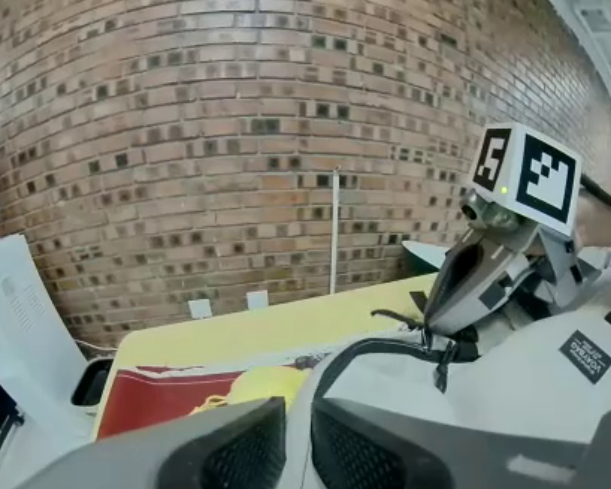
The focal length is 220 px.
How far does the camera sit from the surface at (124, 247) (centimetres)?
Depth: 70.7 cm.
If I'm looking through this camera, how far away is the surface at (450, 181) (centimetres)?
It's 98.5 cm away.
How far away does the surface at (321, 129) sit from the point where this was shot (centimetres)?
Approximately 77.2 cm.
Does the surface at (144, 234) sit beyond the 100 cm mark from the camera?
no
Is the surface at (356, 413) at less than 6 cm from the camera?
no
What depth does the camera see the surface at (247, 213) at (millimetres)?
Somewhere near 802 mm.
